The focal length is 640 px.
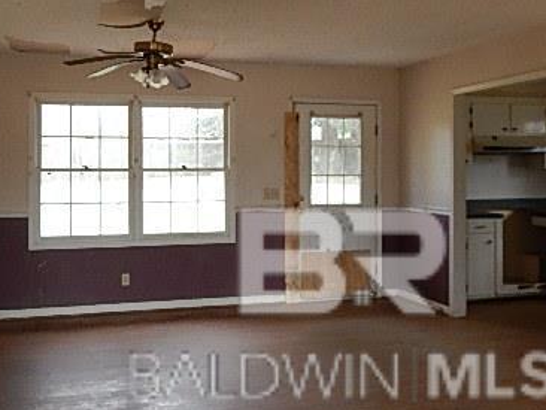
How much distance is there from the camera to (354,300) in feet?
21.8

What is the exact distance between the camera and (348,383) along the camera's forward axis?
4150 millimetres

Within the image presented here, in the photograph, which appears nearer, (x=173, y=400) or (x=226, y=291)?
(x=173, y=400)

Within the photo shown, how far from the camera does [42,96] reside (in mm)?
5677

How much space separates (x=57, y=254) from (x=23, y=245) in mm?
316

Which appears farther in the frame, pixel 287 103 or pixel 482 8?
pixel 287 103

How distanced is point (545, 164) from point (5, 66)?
18.7ft

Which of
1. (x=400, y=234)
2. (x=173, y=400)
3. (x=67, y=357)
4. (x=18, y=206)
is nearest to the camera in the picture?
(x=173, y=400)

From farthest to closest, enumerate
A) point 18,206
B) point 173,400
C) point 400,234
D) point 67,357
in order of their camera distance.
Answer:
point 400,234 → point 18,206 → point 67,357 → point 173,400

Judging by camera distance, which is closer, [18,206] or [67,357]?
[67,357]

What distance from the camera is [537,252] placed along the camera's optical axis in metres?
7.11

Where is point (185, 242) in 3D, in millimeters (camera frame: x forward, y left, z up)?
(6150, 850, -358)

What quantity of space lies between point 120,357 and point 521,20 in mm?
3755

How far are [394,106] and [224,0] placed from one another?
11.0 feet

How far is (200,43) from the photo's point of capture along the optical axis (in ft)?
17.1

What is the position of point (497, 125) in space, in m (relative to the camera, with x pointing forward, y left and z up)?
(6.69, -2.32, 0.83)

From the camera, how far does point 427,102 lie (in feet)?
20.7

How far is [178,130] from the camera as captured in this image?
612 cm

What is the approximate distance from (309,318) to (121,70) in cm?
288

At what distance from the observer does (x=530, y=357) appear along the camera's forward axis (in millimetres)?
4788

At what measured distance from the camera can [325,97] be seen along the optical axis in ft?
21.4

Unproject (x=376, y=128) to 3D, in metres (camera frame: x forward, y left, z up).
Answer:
(6.74, -1.09, 0.81)

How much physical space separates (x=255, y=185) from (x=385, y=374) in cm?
260
